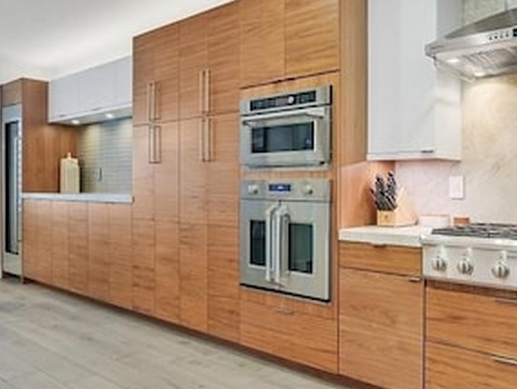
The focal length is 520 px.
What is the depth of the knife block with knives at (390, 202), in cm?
300.2
